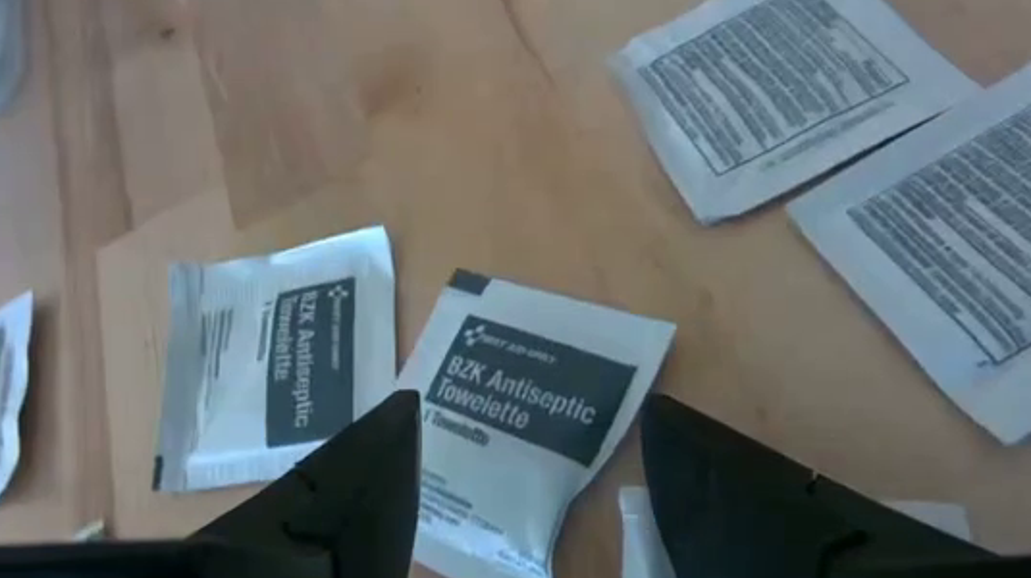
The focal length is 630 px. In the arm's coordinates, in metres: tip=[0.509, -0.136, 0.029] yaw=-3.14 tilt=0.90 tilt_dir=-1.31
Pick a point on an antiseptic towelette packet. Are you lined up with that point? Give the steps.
Antiseptic towelette packet: pixel (523, 424)
Spot straight below the gripper: (545, 428)
Error right in the picture: about -0.004 m
Error up in the picture: about 0.002 m
Picture right, in the arm's axes = (cos(yaw), sin(yaw)) = (cos(-3.14), sin(-3.14)) = (-1.000, -0.002)
Picture up, in the arm's axes = (-sin(yaw), cos(yaw)) = (0.002, -1.000)
Move = error right * picture right + error up * picture up = -0.004 * (-1.000, -0.002) + 0.002 * (0.002, -1.000) = (0.004, -0.002) m
Target = tip + move = (0.509, -0.136) + (0.004, -0.002) = (0.513, -0.138) m
Distance to move = sqrt(0.004^2 + (-0.002)^2) = 0.004 m
Lined up (within 0.02 m)? 0.004 < 0.02, so yes
